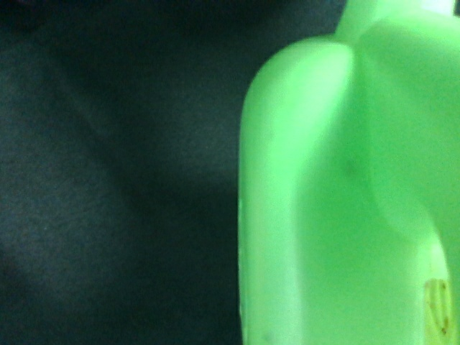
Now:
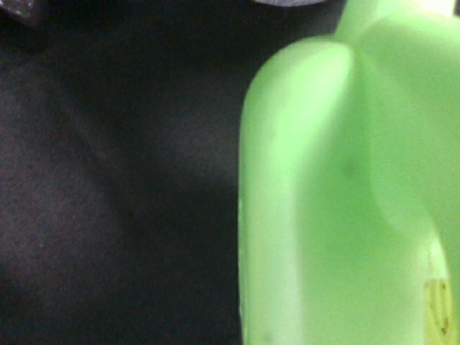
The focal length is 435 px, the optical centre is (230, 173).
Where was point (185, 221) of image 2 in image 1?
[192, 196]
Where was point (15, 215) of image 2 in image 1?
[17, 199]
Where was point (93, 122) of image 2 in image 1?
[91, 99]
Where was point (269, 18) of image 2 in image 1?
out of view
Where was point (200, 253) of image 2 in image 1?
[208, 228]
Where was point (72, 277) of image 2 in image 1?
[78, 259]
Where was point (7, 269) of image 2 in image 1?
[11, 254]
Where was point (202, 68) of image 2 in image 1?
[200, 38]
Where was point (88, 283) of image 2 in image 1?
[95, 264]
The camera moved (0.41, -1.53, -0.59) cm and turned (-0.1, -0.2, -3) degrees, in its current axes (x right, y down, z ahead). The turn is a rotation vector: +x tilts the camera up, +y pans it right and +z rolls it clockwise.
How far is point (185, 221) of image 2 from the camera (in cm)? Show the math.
Same point in image 1: (192, 196)
Lens distortion: small
Without the rotation = (192, 196) rotated by (0.1, 0.2, 3) degrees = (192, 193)
Disparity in y = 193 - 221 = -28 px
Pixels from centre = 193 - 173 = 20 px
Depth = (focal length * move down - pixels from centre * move ahead) / disparity = (435 * (-1.53) - 20 * (-0.59)) / (-28) = (-665.55 - (-11.8)) / (-28) = -653.75 / (-28) = 23.3 cm
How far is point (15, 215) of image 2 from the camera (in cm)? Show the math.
Same point in image 1: (17, 199)
Lens distortion: small
Without the rotation = (17, 199) rotated by (0.1, 0.2, 3) degrees = (18, 187)
Disparity in y = 187 - 215 = -28 px
Pixels from centre = 187 - 173 = 14 px
Depth = (focal length * move down - pixels from centre * move ahead) / disparity = (435 * (-1.53) - 14 * (-0.59)) / (-28) = (-665.55 - (-8.26)) / (-28) = -657.29 / (-28) = 23.5 cm
